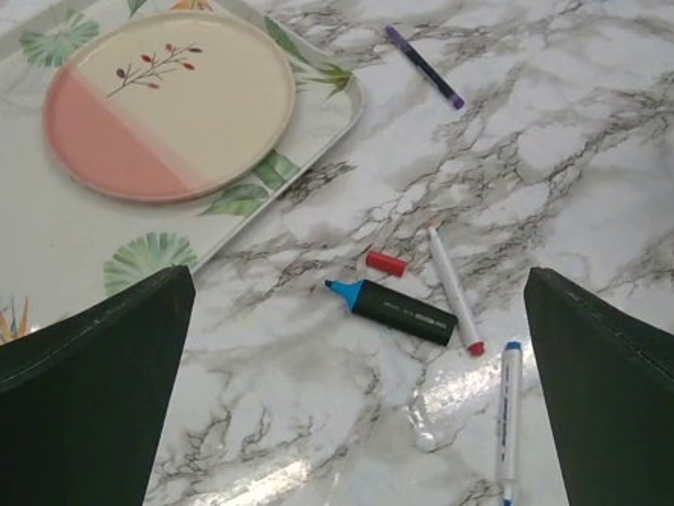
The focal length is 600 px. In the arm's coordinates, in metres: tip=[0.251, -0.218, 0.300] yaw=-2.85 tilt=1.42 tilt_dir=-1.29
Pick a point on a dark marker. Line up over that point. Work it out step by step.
Dark marker: at (403, 312)
Going straight down, the gripper lands at: (350, 462)
Error right in the image ≈ 0.035 m
Error up in the image ≈ 0.098 m
Image right, in the arm's axes = (cos(yaw), sin(yaw)) = (cos(-2.85), sin(-2.85)) = (-0.958, -0.287)
Image up, in the arm's axes = (-sin(yaw), cos(yaw)) = (0.287, -0.958)
Move = error right · image right + error up · image up = 0.035 · (-0.958, -0.287) + 0.098 · (0.287, -0.958) = (-0.005, -0.104) m
Goal = tip + move = (0.251, -0.218) + (-0.005, -0.104) = (0.246, -0.322) m
Length of the move = √((-0.005)² + (-0.104)²) = 0.104 m
Lined up before the move (within 0.02 m)? 0.104 ≥ 0.02, so no
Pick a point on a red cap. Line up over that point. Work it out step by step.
Red cap: at (384, 263)
Going straight down, the gripper lands at: (350, 462)
Error right in the image ≈ 0.022 m
Error up in the image ≈ 0.140 m
Image right, in the arm's axes = (cos(yaw), sin(yaw)) = (cos(-2.85), sin(-2.85)) = (-0.958, -0.287)
Image up, in the arm's axes = (-sin(yaw), cos(yaw)) = (0.287, -0.958)
Move = error right · image right + error up · image up = 0.022 · (-0.958, -0.287) + 0.140 · (0.287, -0.958) = (0.019, -0.140) m
Goal = tip + move = (0.251, -0.218) + (0.019, -0.140) = (0.270, -0.358) m
Length of the move = √(0.019² + (-0.140)²) = 0.141 m
Lined up before the move (within 0.02 m)? 0.141 ≥ 0.02, so no
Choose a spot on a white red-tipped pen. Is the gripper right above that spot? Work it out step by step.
White red-tipped pen: at (453, 287)
Going straight down, the gripper lands at: (350, 462)
Error right in the image ≈ 0.072 m
Error up in the image ≈ 0.119 m
Image right, in the arm's axes = (cos(yaw), sin(yaw)) = (cos(-2.85), sin(-2.85)) = (-0.958, -0.287)
Image up, in the arm's axes = (-sin(yaw), cos(yaw)) = (0.287, -0.958)
Move = error right · image right + error up · image up = 0.072 · (-0.958, -0.287) + 0.119 · (0.287, -0.958) = (-0.035, -0.135) m
Goal = tip + move = (0.251, -0.218) + (-0.035, -0.135) = (0.216, -0.353) m
Length of the move = √((-0.035)² + (-0.135)²) = 0.139 m
Lined up (within 0.02 m)? 0.139 ≥ 0.02, so no
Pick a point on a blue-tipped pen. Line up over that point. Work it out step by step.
Blue-tipped pen: at (509, 403)
Going straight down, the gripper lands at: (350, 462)
Error right in the image ≈ 0.108 m
Error up in the image ≈ 0.037 m
Image right, in the arm's axes = (cos(yaw), sin(yaw)) = (cos(-2.85), sin(-2.85)) = (-0.958, -0.287)
Image up, in the arm's axes = (-sin(yaw), cos(yaw)) = (0.287, -0.958)
Move = error right · image right + error up · image up = 0.108 · (-0.958, -0.287) + 0.037 · (0.287, -0.958) = (-0.093, -0.066) m
Goal = tip + move = (0.251, -0.218) + (-0.093, -0.066) = (0.158, -0.284) m
Length of the move = √((-0.093)² + (-0.066)²) = 0.114 m
Lined up before the move (within 0.02 m)? 0.114 ≥ 0.02, so no
